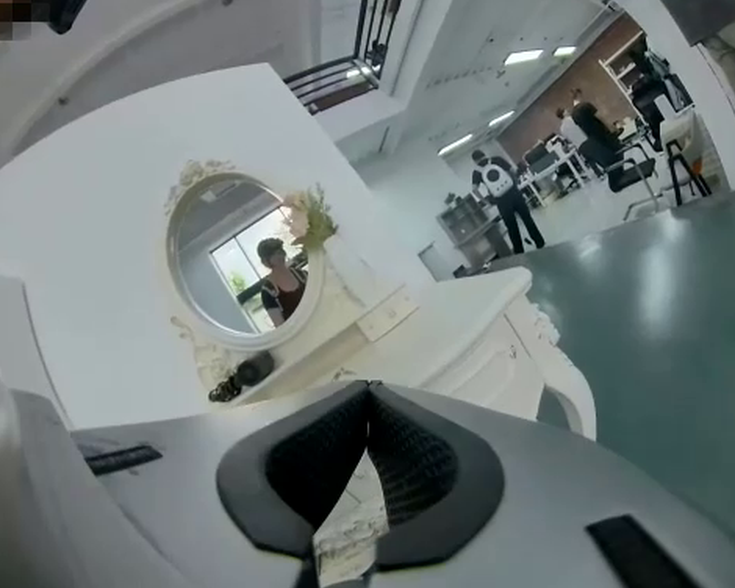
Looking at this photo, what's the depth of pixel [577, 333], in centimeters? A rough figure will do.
103 cm
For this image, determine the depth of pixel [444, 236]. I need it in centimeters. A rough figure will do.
354 cm
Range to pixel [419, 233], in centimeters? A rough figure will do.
351 cm
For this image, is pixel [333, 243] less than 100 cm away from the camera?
Yep
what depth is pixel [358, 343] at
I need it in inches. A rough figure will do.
28 in
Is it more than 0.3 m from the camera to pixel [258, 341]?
Yep
